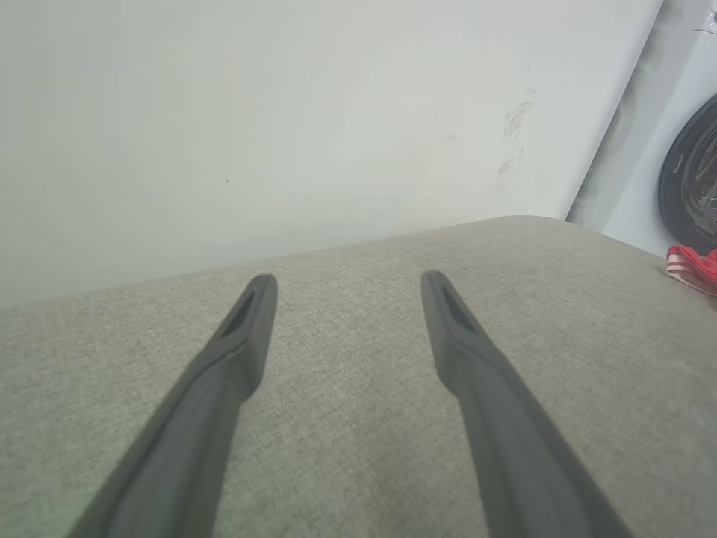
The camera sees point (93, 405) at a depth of 5.1 inches.
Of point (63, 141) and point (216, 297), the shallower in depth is point (216, 297).
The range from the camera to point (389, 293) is 9.2 inches.
